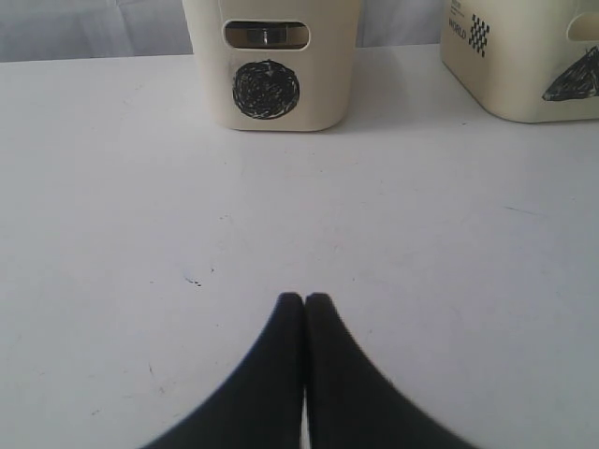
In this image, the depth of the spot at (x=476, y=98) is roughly 21.4 inches.
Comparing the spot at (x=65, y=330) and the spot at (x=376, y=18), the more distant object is the spot at (x=376, y=18).
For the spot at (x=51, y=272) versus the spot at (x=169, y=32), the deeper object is the spot at (x=169, y=32).
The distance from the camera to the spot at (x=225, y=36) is 16.8 inches.
